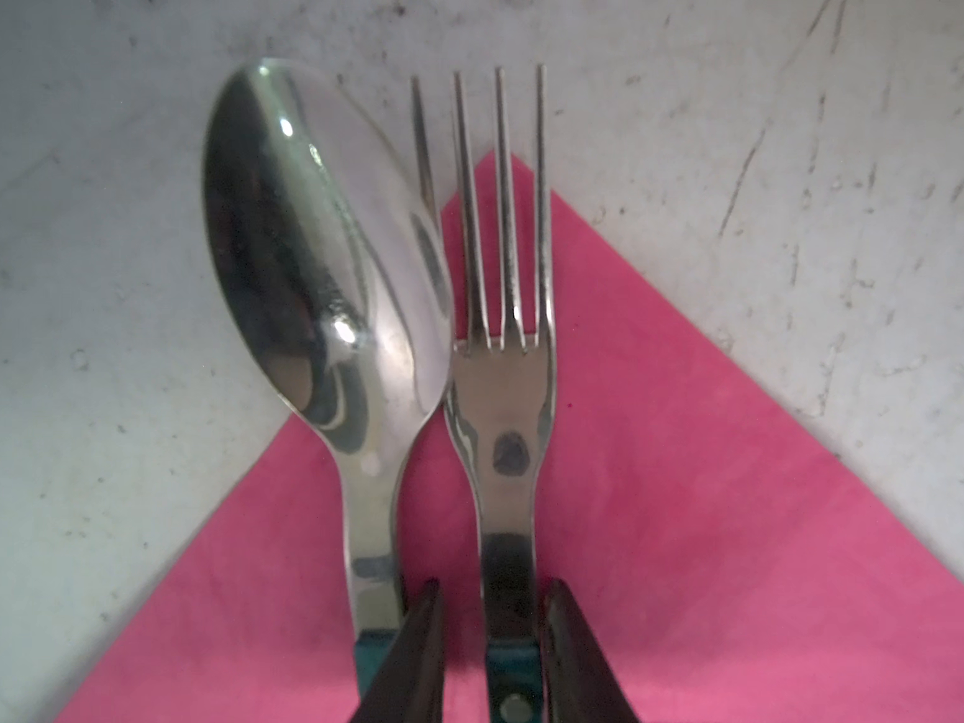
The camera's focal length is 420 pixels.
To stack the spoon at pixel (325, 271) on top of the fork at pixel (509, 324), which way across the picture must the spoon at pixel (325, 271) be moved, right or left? right
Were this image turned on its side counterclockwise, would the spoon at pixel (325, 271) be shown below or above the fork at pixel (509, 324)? below
